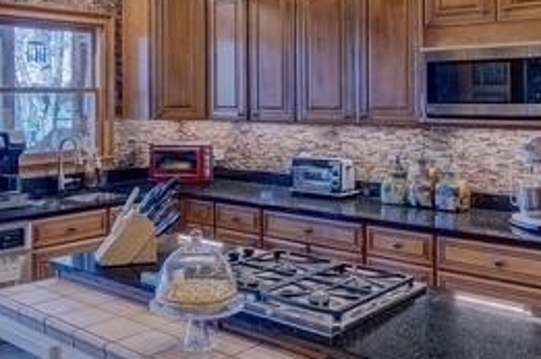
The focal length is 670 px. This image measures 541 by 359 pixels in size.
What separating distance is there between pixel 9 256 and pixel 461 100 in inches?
104

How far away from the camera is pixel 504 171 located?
398cm

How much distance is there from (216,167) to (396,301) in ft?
10.5

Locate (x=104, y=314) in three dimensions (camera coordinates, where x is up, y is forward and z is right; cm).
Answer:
(-42, 215, -53)

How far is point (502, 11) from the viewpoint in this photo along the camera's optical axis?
3.65 meters

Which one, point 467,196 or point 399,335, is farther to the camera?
point 467,196

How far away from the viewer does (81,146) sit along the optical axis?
482 cm

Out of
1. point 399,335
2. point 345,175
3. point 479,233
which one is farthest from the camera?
point 345,175

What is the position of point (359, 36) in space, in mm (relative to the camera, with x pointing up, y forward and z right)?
(889, 4137, 543)

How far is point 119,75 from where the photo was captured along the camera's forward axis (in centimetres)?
496

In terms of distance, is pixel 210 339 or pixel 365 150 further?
pixel 365 150

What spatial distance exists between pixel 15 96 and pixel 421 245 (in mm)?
2778

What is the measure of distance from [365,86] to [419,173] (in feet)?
2.00

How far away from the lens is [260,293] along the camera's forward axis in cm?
213

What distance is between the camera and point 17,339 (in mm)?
2206

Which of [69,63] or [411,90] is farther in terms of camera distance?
[69,63]

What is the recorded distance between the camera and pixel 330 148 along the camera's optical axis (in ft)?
15.3

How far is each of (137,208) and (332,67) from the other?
2098 mm

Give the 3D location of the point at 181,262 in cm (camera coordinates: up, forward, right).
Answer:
(-23, 191, -25)

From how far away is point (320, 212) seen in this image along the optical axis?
156 inches

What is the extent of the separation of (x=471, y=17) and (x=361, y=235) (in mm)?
1349

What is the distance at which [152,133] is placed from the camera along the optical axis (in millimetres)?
5188

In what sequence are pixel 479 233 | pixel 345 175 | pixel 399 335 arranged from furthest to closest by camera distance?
pixel 345 175, pixel 479 233, pixel 399 335
